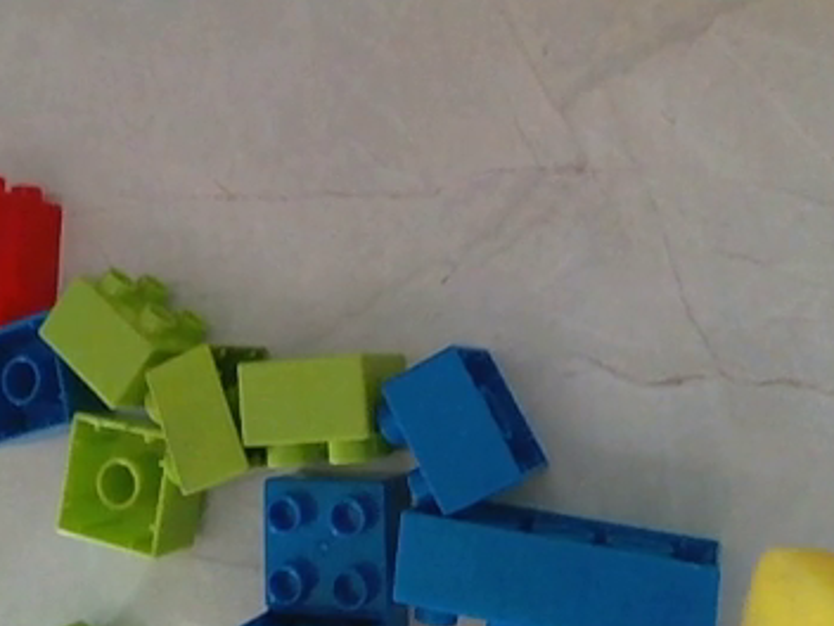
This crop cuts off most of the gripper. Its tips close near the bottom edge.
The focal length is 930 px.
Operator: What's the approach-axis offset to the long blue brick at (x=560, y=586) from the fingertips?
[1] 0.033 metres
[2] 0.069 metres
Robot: 2
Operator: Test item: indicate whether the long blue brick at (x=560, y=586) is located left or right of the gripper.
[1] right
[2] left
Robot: 1
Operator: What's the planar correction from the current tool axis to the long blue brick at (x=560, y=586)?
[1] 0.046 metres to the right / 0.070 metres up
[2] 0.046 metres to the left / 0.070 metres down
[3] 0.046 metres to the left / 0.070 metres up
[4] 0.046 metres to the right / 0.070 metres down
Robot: 4
